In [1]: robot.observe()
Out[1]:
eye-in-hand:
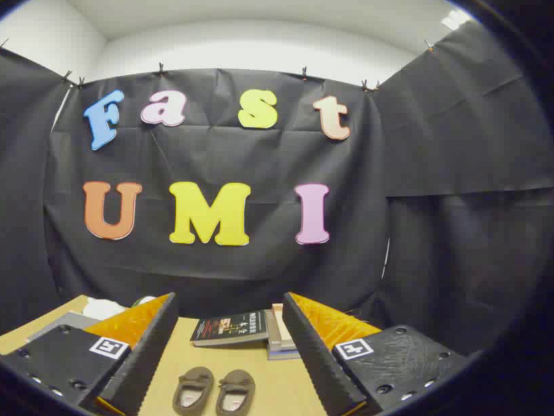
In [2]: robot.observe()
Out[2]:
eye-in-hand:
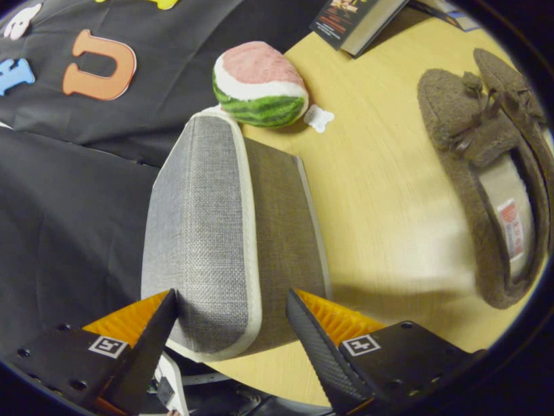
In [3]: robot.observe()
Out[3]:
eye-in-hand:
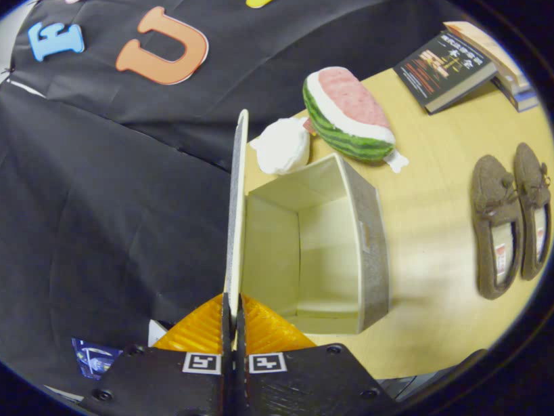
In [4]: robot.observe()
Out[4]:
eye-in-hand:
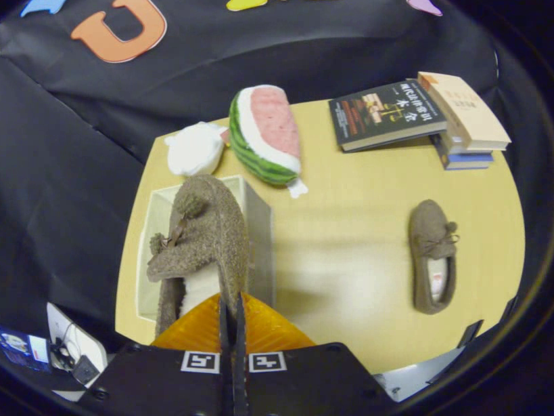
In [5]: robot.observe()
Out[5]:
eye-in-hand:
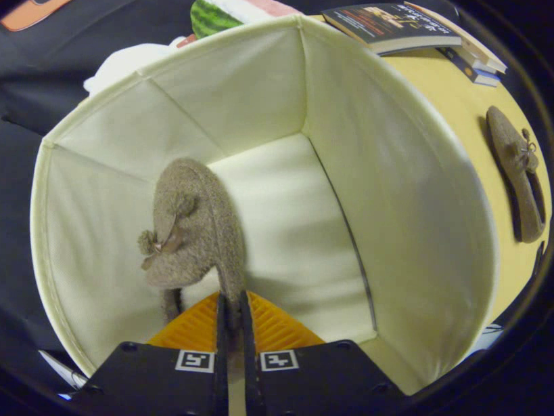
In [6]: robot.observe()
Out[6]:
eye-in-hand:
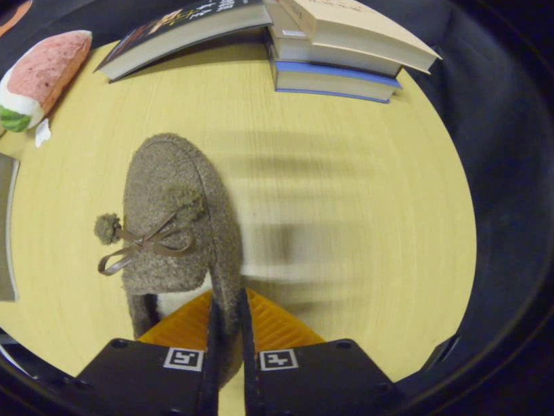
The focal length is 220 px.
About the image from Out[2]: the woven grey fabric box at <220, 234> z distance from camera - 15.6 centimetres
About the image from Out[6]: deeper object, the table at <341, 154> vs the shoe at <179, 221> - the table
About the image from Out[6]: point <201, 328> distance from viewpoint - 8.8 centimetres
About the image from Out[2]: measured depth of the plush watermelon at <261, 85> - 27.6 centimetres
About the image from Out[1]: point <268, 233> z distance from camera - 94.1 centimetres
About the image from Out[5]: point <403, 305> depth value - 11.2 centimetres
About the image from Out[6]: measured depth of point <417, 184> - 22.3 centimetres
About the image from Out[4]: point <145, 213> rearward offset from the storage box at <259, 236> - 20.2 centimetres
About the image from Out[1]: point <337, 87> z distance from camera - 103.4 centimetres
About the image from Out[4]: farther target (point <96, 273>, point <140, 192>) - point <96, 273>
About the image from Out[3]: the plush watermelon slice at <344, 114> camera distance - 35.9 centimetres
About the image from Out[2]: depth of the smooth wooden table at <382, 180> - 23.2 centimetres
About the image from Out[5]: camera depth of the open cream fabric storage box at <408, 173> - 8.3 centimetres
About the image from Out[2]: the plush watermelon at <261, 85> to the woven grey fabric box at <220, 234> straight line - 26.2 centimetres
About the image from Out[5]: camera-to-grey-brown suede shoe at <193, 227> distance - 15.8 centimetres
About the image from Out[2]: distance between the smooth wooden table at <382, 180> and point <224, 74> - 32.5 centimetres
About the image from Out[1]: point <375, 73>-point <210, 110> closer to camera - point <210, 110>
